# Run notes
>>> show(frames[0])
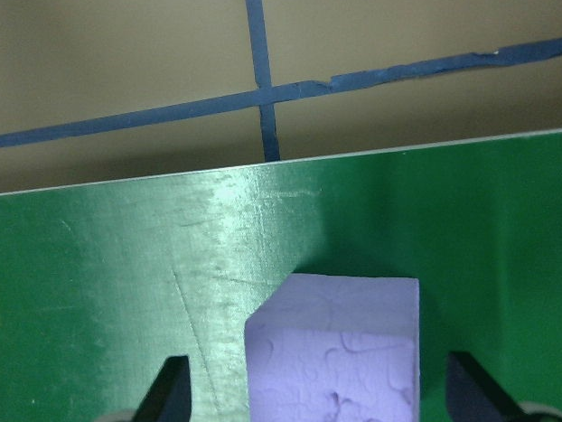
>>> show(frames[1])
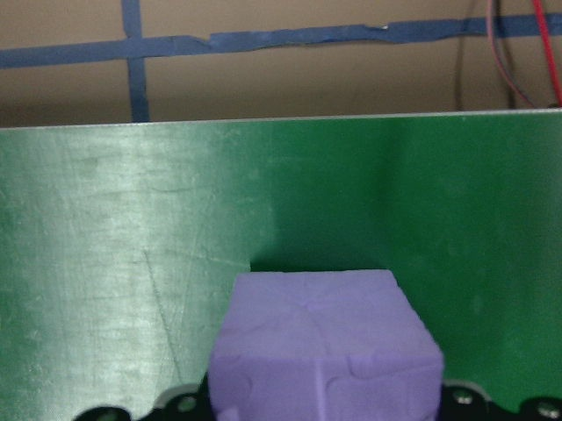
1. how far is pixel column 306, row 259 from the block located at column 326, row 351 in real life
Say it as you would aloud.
five centimetres
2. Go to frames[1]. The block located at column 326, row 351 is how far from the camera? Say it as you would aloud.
eleven centimetres
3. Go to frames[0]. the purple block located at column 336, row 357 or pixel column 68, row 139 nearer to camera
the purple block located at column 336, row 357
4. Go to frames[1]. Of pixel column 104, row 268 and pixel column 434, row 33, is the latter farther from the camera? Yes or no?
yes
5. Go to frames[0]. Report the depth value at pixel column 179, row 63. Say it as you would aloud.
twenty-seven centimetres
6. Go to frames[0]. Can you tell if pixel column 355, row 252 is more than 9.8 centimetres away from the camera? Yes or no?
yes
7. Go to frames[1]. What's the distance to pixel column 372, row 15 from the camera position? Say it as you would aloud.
twenty centimetres
